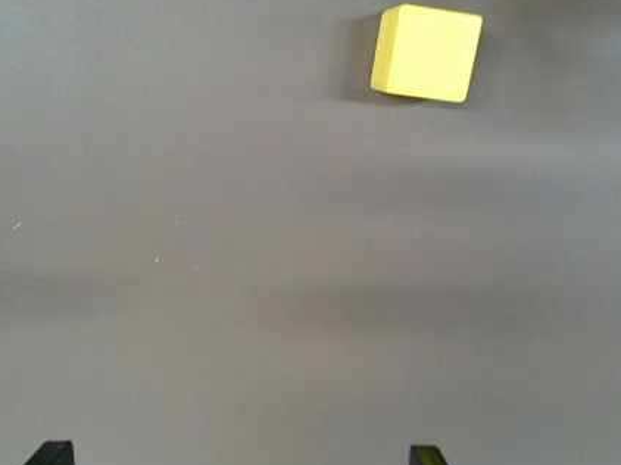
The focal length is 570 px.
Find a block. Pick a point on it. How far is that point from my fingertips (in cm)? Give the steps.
Where the fingertips would meet: at (247, 459), depth ≈ 16.4 cm
Block: at (426, 47), depth ≈ 32.9 cm
Forward = object depth − fingertip depth = 32.9 − 16.4 = 16.5 cm
Right of the fingertips ≈ 9.3 cm
Down from the fingertips ≈ -17.8 cm
Distance = √(forward² + right² + down²) = √(16.5² + 9.3² + (-17.8)²) = 26.0 cm
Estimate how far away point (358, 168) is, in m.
0.401
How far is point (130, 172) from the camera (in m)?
0.392
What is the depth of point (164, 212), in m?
0.402
